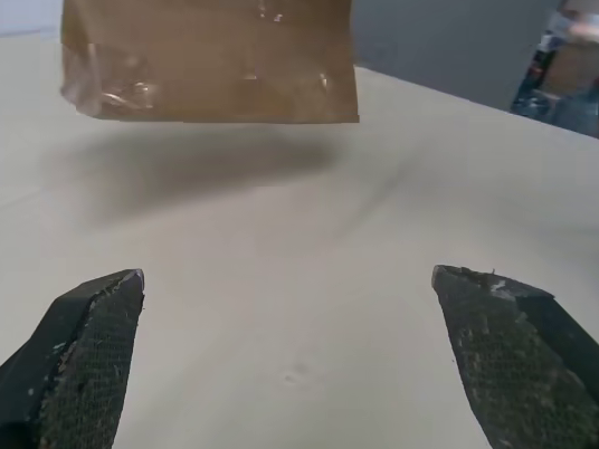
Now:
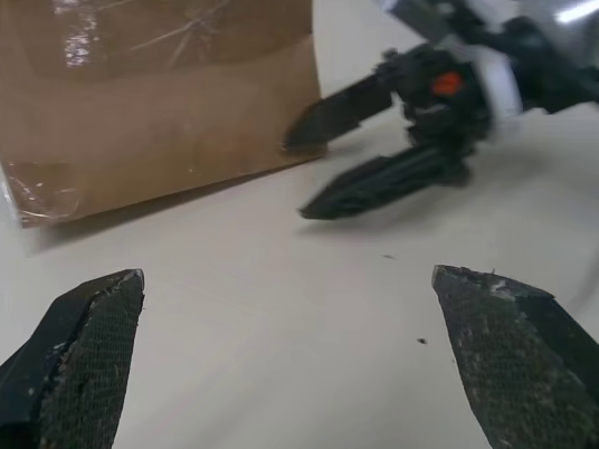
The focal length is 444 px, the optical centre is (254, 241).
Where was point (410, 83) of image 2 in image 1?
moved
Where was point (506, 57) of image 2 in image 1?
moved
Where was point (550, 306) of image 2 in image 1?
on the gripper
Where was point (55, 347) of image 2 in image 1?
on the gripper
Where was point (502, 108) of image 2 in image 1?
moved
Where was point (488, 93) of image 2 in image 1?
moved
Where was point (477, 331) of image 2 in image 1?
on the gripper
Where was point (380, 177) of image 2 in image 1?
moved
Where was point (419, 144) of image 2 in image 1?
moved
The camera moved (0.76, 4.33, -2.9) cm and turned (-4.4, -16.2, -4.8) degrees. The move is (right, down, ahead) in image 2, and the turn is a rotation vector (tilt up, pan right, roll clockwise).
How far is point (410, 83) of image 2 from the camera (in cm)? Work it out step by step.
In image 1: it moved, so can't triangulate
Depth by eye ~ 23.6 cm
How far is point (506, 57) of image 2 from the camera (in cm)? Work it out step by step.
In image 1: it moved, so can't triangulate
Depth by eye ~ 21.6 cm
